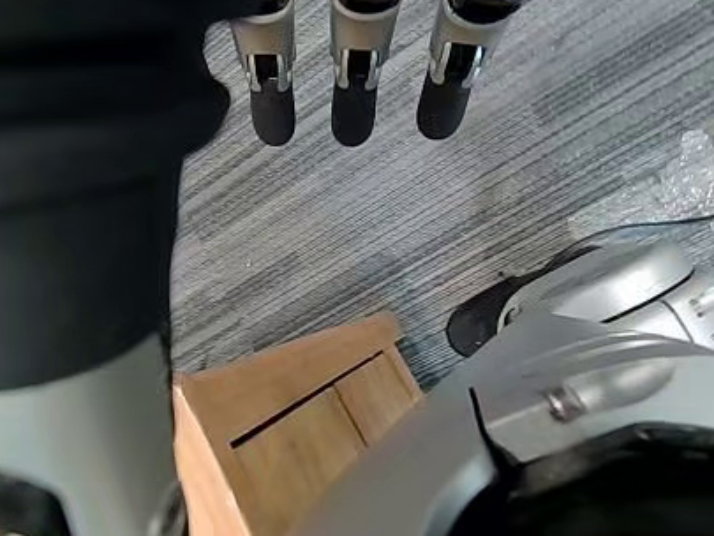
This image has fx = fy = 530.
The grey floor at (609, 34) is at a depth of 62.1 centimeters.
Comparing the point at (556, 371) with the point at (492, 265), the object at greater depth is the point at (492, 265).
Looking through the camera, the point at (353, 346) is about 49.1 centimeters away.
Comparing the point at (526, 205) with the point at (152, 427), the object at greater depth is the point at (526, 205).
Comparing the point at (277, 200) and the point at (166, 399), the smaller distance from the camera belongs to the point at (166, 399).
